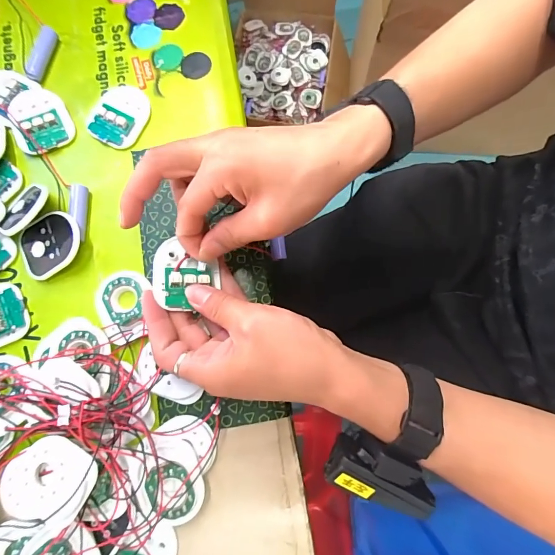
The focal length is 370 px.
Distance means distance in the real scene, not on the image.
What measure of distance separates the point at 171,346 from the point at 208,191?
0.348 ft

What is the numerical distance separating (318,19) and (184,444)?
1.236 m

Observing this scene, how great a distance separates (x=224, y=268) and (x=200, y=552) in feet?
0.697

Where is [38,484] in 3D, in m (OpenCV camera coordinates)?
(-0.165, 0.143, 0.255)

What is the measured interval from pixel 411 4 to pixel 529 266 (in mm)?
542

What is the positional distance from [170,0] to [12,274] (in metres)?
0.298

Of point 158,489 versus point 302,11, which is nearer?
point 158,489

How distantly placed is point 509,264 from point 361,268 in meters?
0.142

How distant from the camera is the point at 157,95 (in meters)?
0.340

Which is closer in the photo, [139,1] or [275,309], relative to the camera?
[275,309]

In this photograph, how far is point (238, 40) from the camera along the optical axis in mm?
1138

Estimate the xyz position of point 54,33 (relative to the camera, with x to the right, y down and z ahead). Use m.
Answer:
(-0.210, -0.230, 0.348)

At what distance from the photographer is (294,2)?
106.1cm

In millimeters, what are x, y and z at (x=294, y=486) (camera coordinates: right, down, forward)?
(13, 158, 278)

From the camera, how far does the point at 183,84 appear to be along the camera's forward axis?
0.343m

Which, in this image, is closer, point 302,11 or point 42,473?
point 42,473

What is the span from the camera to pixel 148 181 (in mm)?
245

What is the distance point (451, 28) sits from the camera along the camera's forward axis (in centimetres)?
29.3

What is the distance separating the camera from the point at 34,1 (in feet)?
1.184

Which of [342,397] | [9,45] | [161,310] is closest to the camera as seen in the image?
[342,397]

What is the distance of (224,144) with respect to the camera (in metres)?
0.226

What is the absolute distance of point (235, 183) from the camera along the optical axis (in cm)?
22.7

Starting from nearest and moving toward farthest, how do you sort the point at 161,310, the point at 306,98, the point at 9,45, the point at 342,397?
the point at 342,397
the point at 161,310
the point at 9,45
the point at 306,98
